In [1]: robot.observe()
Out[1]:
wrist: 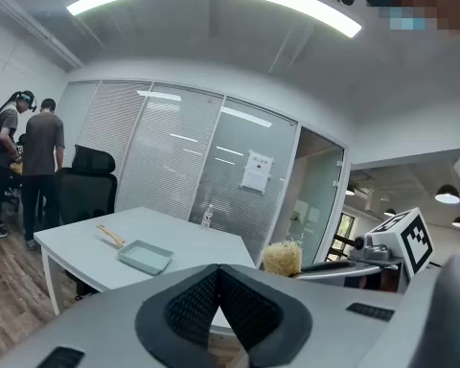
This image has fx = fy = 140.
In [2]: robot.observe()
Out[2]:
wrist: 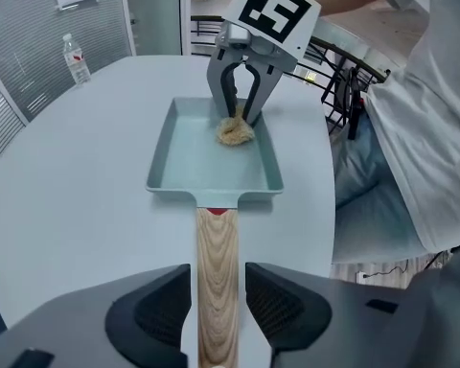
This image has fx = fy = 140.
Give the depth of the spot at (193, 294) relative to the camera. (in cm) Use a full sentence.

From the lens, the spot at (193, 294) is about 13 cm away.

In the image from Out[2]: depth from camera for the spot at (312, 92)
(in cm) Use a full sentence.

From the look of it, the spot at (312, 92) is 42 cm from the camera.

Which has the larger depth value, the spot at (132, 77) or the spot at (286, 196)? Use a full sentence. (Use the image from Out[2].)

Between the spot at (132, 77) and the spot at (286, 196), the object deeper in the scene is the spot at (132, 77).

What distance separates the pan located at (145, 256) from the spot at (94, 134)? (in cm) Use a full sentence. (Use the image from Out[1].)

The direct distance between the pan located at (145, 256) and the spot at (94, 134) works out to 212 cm.

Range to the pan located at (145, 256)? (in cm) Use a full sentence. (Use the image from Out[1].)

The pan located at (145, 256) is at a depth of 49 cm.

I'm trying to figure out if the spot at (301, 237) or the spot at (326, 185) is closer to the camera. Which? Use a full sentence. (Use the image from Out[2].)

Of the spot at (301, 237) and the spot at (326, 185), the one in front from the camera's view is the spot at (301, 237).

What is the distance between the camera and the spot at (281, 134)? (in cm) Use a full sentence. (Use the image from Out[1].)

From the lens, the spot at (281, 134) is about 180 cm away.

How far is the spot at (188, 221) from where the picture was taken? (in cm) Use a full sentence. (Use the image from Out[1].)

The range from the camera to the spot at (188, 221) is 165 cm.

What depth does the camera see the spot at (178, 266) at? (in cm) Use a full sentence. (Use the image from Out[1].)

Relative to the camera, the spot at (178, 266) sits at a depth of 52 cm.

